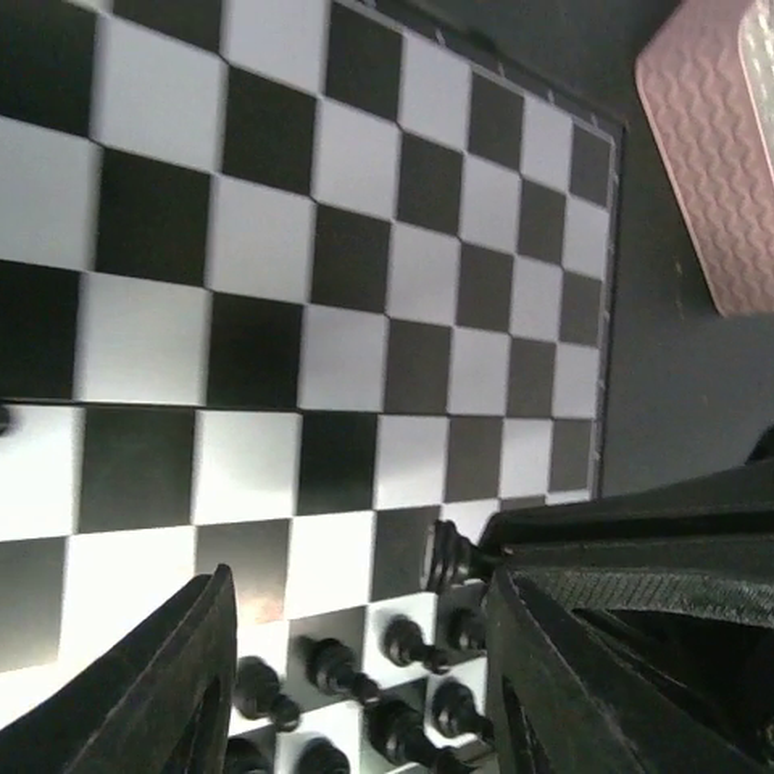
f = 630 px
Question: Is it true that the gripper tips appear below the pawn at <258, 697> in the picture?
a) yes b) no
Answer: b)

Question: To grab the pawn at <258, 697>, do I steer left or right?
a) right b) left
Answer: b)

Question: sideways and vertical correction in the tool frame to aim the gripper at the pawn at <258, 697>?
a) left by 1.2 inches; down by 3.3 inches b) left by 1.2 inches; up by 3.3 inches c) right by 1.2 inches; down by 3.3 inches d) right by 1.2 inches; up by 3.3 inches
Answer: a)

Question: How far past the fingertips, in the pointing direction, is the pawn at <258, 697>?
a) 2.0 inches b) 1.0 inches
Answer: a)

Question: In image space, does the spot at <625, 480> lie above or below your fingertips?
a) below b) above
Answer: b)

